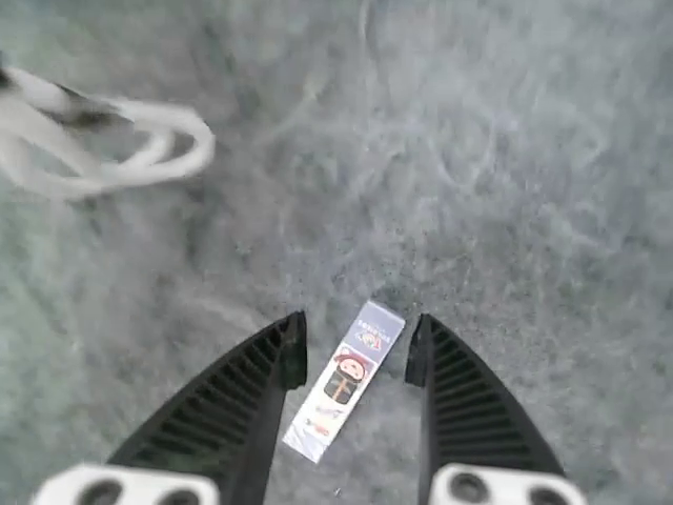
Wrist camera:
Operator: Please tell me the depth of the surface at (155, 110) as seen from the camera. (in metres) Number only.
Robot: 0.187
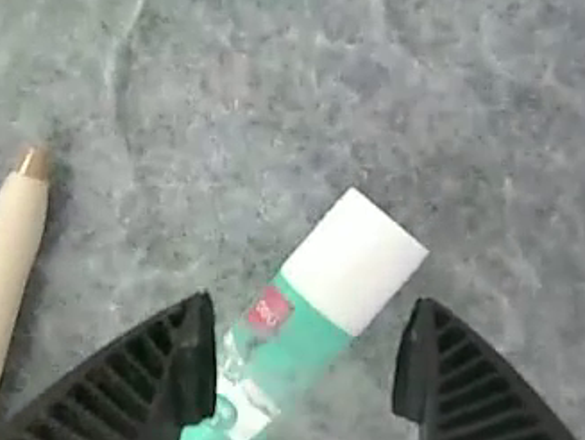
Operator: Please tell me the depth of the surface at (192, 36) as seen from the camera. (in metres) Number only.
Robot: 0.165
